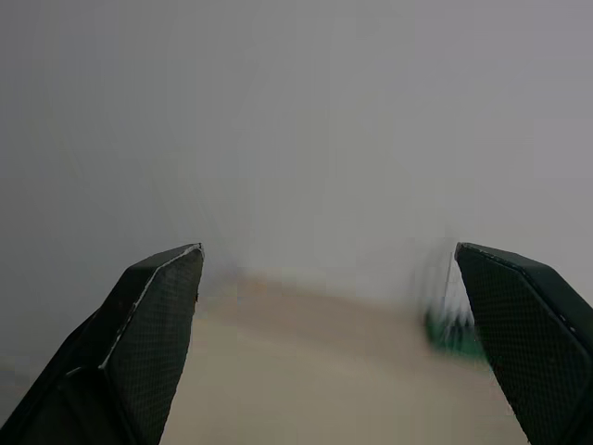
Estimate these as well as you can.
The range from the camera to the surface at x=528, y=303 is 7 cm.
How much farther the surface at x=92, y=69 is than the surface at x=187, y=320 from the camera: 68 cm.
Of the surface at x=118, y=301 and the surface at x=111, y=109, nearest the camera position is the surface at x=118, y=301.
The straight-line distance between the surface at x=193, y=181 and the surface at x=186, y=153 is 6 cm.
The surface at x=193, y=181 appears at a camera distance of 75 cm.
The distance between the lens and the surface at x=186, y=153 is 75 cm.
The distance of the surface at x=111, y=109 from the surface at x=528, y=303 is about 86 cm.
